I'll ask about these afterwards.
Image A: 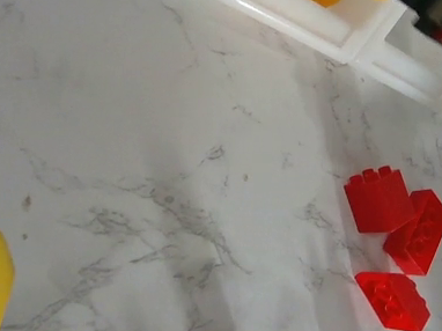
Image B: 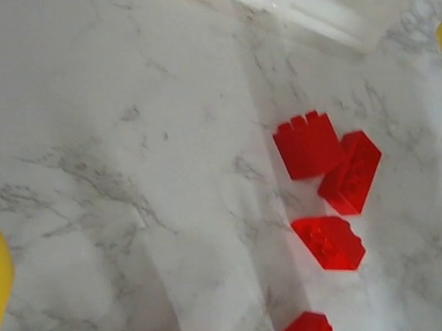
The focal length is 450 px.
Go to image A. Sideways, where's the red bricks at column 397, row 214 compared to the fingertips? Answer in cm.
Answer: 11.5 to the right
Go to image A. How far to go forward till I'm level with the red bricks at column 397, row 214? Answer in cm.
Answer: 18.4
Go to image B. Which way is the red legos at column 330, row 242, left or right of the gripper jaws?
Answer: right
